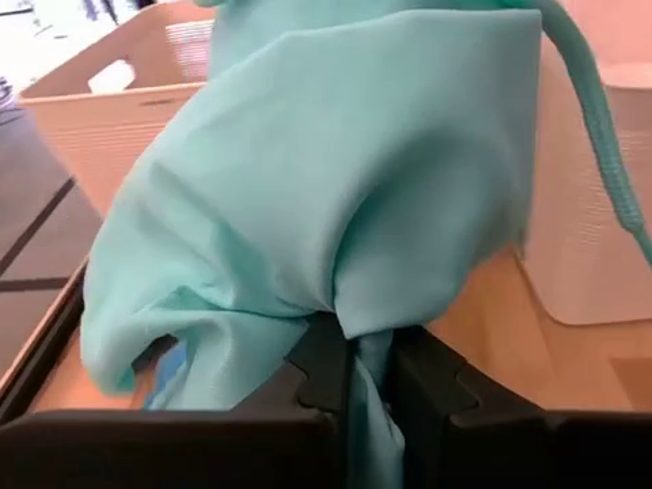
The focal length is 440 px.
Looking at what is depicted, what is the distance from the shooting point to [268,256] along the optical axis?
93mm

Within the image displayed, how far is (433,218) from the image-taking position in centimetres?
8.9

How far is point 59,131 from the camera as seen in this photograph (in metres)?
0.346

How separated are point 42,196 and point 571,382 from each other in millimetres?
2814

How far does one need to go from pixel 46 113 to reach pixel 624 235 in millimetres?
433

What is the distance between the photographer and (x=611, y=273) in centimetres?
33.0

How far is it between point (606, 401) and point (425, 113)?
1.088 feet

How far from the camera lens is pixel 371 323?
0.280 ft

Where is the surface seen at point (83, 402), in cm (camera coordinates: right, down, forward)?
(-21.1, 13.8, 37.6)

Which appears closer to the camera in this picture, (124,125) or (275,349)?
(275,349)

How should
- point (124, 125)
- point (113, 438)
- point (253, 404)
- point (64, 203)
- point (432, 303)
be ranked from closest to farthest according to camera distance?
point (113, 438)
point (253, 404)
point (432, 303)
point (124, 125)
point (64, 203)

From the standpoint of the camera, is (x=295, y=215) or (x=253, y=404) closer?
(x=253, y=404)

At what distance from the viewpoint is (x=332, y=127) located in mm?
86

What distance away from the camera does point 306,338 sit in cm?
8.4

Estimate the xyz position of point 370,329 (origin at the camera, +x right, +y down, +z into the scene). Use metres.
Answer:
(0.009, 0.016, 0.085)

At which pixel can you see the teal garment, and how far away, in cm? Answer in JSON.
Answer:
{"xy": [361, 319], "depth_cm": 8.5}

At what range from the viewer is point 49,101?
12.87 inches

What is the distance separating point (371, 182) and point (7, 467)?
68 millimetres
